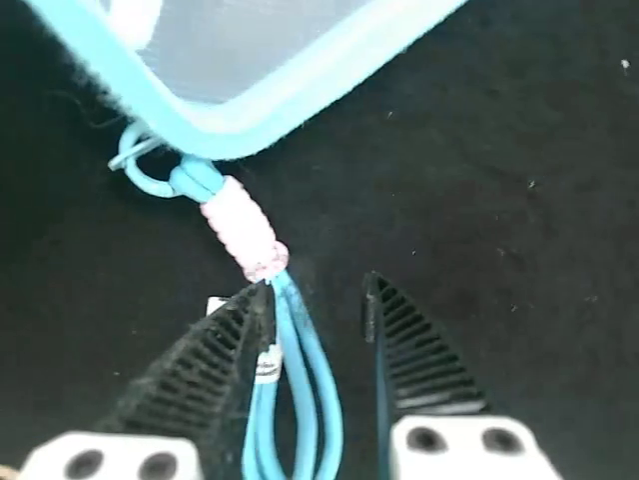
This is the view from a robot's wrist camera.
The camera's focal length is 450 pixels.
Camera distance of the pink wrap @ (x=245, y=227) (meters)? Number only.
0.144
I want to know how far the spot at (x=153, y=155) is from the pink wrap @ (x=245, y=227). Use meters. Number only.
0.036
Camera-to-spot at (x=264, y=99) range (meters)? Number only.
0.129
Range to the spot at (x=197, y=141) (meters)? Number only.
0.123
Does the spot at (x=150, y=250) sit beyond the 0.3 m mark from the camera? Yes or no?
No.
If I'm looking through this camera, how far away is the spot at (x=355, y=262) (meters)? Number only.
0.162
please estimate depth for the spot at (x=153, y=155)
Use meters. Number only.
0.140
How far is the spot at (x=264, y=99) away from the spot at (x=105, y=134) (meters)? Number only.
0.050
